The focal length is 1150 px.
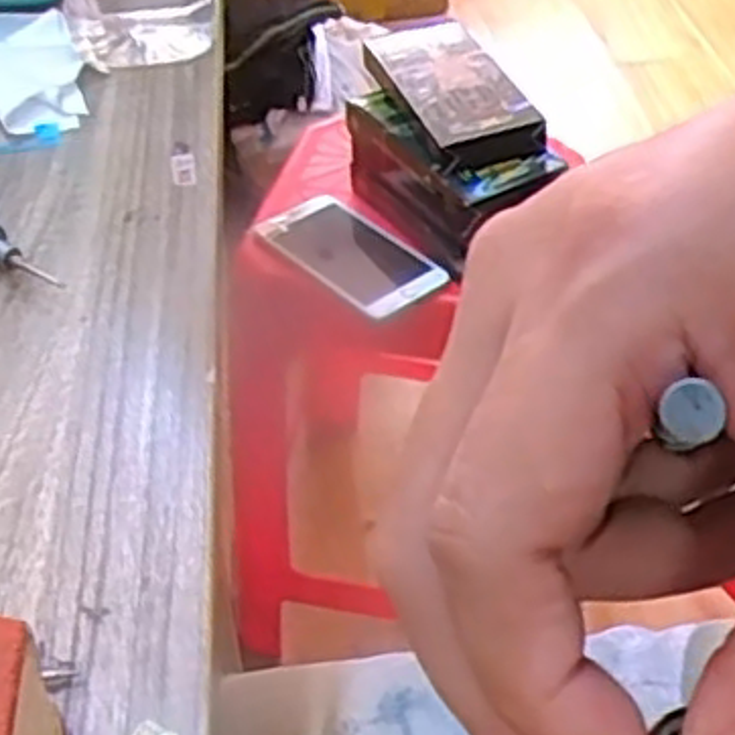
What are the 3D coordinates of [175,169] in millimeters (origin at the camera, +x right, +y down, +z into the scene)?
(-69, -71, 411)

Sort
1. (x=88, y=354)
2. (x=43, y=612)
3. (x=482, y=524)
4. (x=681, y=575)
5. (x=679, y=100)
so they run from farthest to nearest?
(x=679, y=100) → (x=88, y=354) → (x=43, y=612) → (x=681, y=575) → (x=482, y=524)

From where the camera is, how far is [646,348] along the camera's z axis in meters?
0.166

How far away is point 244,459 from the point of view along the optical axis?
945 millimetres

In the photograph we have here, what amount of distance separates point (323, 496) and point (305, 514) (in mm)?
31

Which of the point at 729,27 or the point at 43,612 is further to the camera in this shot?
the point at 729,27

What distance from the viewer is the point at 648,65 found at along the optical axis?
2005 millimetres

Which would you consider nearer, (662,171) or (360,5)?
(662,171)

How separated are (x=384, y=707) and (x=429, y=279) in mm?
466

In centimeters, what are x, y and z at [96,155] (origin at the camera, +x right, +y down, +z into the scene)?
(-9.9, -7.8, 41.9)

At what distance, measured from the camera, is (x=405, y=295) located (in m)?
0.833

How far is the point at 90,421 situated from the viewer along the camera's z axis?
0.313m

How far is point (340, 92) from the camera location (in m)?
1.682

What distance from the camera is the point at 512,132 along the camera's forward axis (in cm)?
81.9

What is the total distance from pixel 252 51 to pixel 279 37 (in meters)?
0.047

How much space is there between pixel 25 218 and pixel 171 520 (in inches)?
6.02

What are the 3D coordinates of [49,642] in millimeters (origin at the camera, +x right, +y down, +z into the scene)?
(-72, 62, 258)

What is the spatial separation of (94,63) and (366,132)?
460mm

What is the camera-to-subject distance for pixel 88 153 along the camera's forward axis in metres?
0.422

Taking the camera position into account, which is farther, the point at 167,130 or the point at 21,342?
the point at 167,130

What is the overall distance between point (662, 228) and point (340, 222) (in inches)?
30.33

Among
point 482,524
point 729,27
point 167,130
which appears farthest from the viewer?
point 729,27

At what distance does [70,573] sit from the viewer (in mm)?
274
